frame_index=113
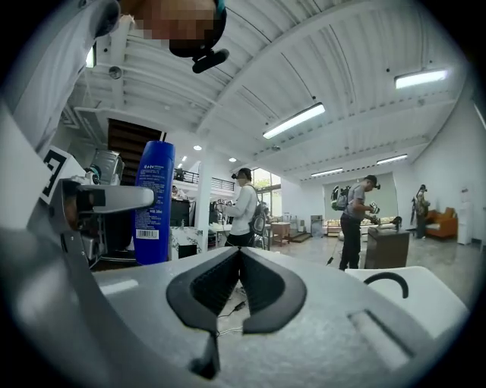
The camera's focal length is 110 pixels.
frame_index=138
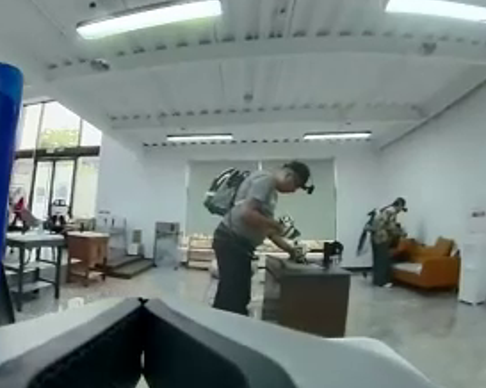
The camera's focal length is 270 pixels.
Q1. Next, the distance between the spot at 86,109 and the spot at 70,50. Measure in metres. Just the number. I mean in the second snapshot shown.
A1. 1.37

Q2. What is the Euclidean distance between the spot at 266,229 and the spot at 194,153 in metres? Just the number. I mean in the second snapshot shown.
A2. 3.66

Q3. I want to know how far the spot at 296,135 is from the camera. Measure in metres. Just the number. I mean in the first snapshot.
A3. 2.38

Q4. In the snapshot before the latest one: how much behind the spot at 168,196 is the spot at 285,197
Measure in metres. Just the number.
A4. 5.29

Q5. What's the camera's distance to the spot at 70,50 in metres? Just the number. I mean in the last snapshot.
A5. 2.24

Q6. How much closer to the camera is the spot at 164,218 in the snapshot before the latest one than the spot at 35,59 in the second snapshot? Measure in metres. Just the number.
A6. 2.06

